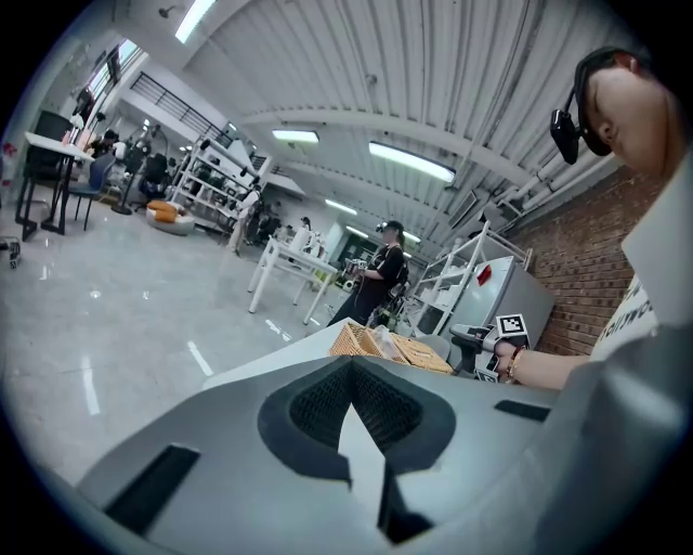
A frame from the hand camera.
Measured from the camera, the closer of the surface at column 461, row 183 and the surface at column 423, row 169 is the surface at column 423, row 169.
Ranking the surface at column 208, row 274 and the surface at column 466, row 180 by depth, the farther comes out as the surface at column 466, row 180.
In the real scene, the surface at column 481, row 248 and the surface at column 219, row 273 are separated by ten feet, point to point.
The distance from the surface at column 443, row 170 to the surface at column 208, row 274 is eleven feet.
With the surface at column 481, row 248 set to zero depth, the surface at column 443, row 170 sits at one foot.
